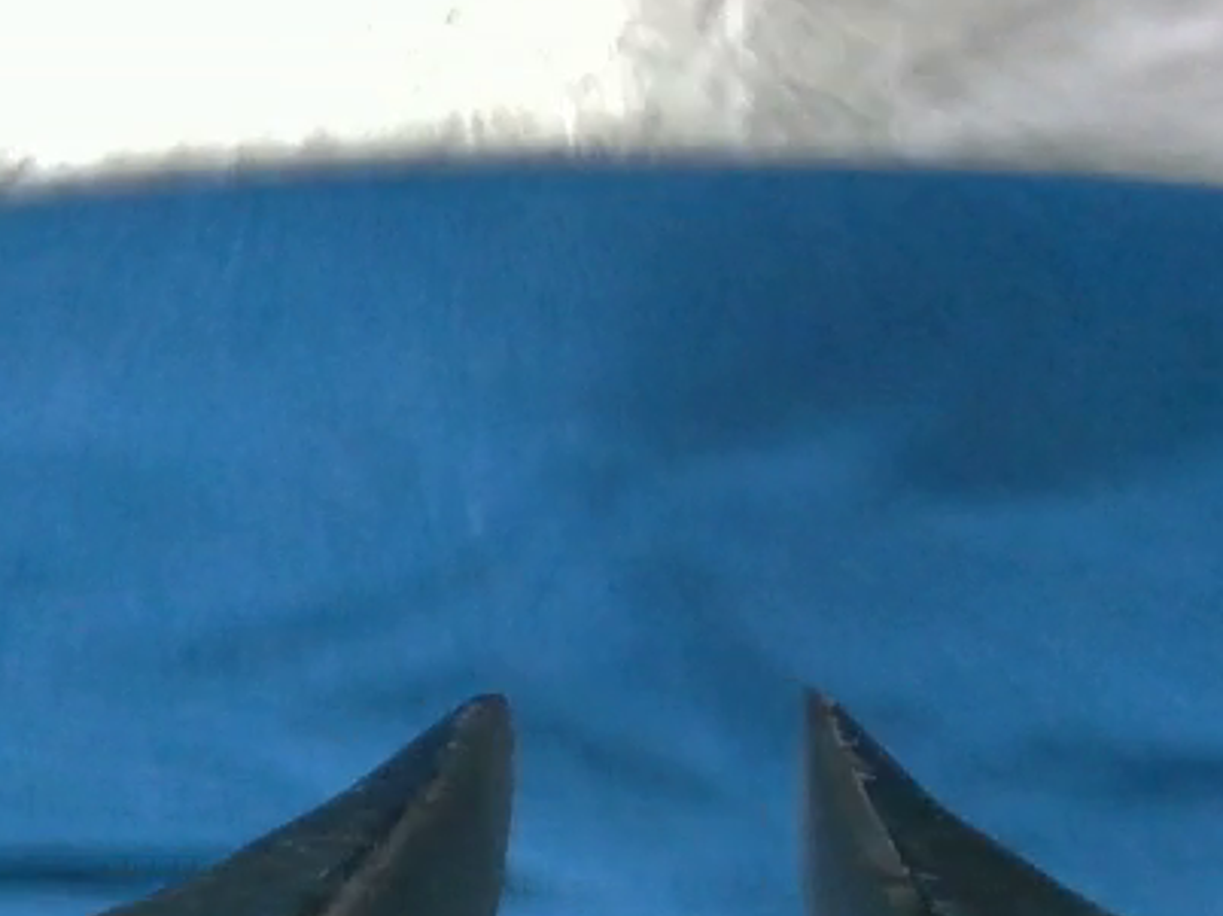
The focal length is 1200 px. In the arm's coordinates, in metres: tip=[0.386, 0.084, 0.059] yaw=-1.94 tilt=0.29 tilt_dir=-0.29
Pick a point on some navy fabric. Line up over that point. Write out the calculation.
Navy fabric: at (126, 509)
Going straight down, the gripper lands at: (667, 558)
Offset right in the image ≈ -0.081 m
Offset up in the image ≈ 0.009 m
Image right, in the arm's axes = (cos(yaw), sin(yaw)) = (cos(-1.94), sin(-1.94)) = (-0.361, -0.933)
Image up, in the arm's axes = (-sin(yaw), cos(yaw)) = (0.933, -0.361)
Move = offset right × image right + offset up × image up = -0.081 × (-0.361, -0.933) + 0.009 × (0.933, -0.361) = (0.038, 0.072) m
New position = tip + move = (0.386, 0.084) + (0.038, 0.072) = (0.424, 0.156) m
Length of the move = √(0.038² + 0.072²) = 0.081 m
Lined up before moving (within 0.02 m)? 0.081 ≥ 0.02, so no
